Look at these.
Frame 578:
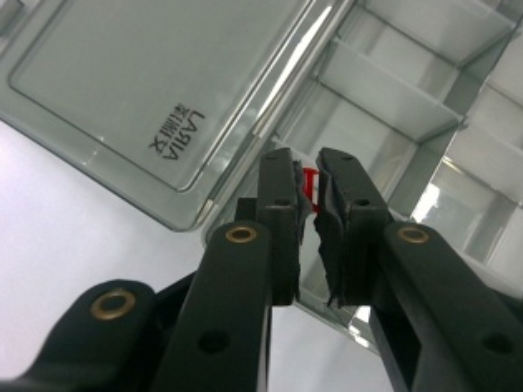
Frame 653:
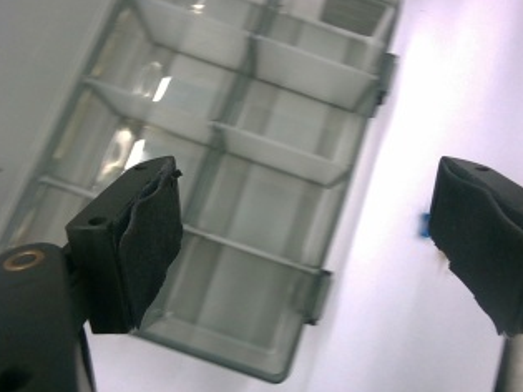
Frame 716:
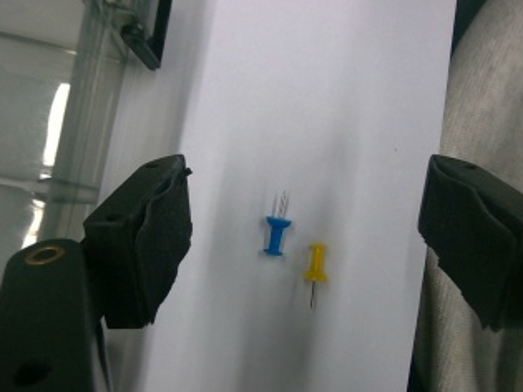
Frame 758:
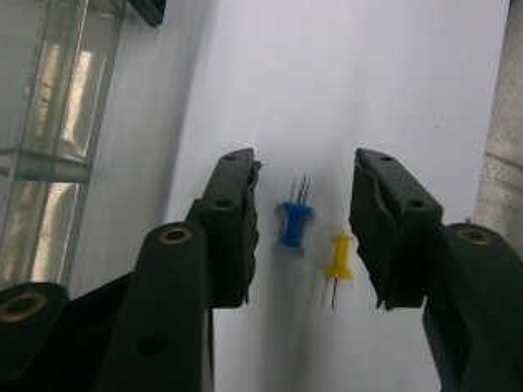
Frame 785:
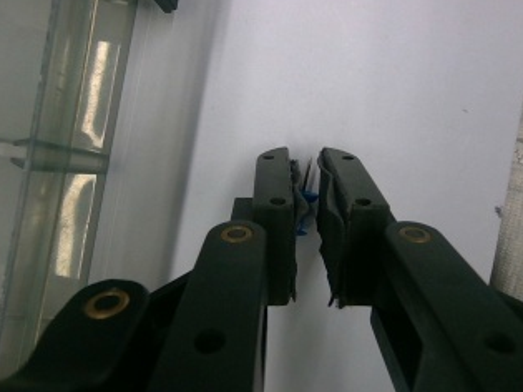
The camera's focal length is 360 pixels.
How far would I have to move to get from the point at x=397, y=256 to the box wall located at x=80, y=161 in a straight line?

approx. 9.1 cm

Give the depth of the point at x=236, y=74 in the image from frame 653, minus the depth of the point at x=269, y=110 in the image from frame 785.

10.5 cm

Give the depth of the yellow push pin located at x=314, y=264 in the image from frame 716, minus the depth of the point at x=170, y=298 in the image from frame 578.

5.8 cm

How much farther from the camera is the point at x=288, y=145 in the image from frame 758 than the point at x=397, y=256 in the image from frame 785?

5.6 cm

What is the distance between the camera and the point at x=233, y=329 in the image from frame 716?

approx. 12.8 cm

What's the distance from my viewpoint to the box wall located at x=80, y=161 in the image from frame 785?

approx. 10.6 cm

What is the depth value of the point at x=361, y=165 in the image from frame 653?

approx. 20.8 cm

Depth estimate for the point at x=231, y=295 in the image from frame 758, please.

approx. 7.0 cm

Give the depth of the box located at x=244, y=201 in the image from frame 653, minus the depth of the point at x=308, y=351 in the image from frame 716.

7.0 cm

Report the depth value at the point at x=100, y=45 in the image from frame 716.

approx. 9.3 cm

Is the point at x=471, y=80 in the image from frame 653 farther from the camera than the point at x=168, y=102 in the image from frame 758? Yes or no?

yes

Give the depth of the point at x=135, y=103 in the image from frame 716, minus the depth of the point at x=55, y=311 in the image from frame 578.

-4.8 cm

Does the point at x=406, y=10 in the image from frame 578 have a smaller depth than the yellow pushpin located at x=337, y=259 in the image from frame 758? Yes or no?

no

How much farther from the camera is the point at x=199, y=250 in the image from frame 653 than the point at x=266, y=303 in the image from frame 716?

6.7 cm

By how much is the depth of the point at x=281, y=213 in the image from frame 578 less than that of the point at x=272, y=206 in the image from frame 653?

12.5 cm

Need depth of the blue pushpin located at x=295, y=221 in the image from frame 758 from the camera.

approx. 10.8 cm

